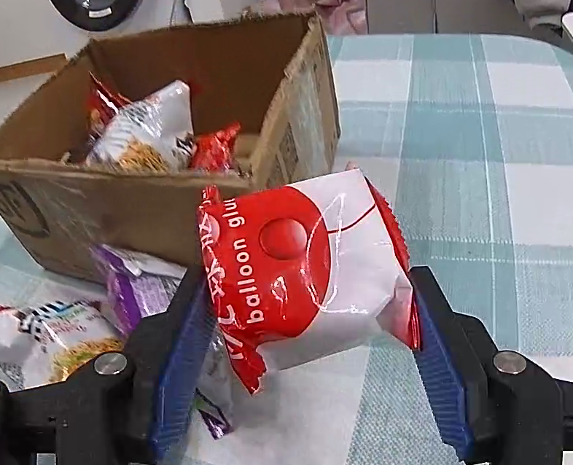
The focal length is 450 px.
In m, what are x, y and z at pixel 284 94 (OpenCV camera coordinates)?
(-0.001, -0.061, 0.193)

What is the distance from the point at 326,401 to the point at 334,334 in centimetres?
11.3

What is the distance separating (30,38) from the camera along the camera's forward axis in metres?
1.720

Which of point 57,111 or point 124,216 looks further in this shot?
point 57,111

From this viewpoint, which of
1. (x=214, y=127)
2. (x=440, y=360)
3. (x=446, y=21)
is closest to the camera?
(x=440, y=360)

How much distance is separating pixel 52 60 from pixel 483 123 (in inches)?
81.38

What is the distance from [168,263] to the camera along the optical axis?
0.202 m

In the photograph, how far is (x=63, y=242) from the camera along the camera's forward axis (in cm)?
24.2

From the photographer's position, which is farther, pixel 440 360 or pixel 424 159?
pixel 424 159

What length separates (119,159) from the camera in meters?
0.206

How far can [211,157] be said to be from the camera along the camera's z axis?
28.1 cm

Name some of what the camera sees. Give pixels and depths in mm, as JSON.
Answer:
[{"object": "open cardboard box", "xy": [142, 189], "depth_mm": 177}, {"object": "red-and-white snack bag", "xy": [310, 262], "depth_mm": 106}]

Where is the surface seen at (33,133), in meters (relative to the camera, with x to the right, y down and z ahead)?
(-0.177, -0.063, 0.271)

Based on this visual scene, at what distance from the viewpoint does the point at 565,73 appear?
1.126 ft

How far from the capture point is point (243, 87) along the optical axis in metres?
0.307

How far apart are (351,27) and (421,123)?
4.012ft

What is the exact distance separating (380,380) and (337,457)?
0.141 ft

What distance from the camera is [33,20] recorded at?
1.633 metres
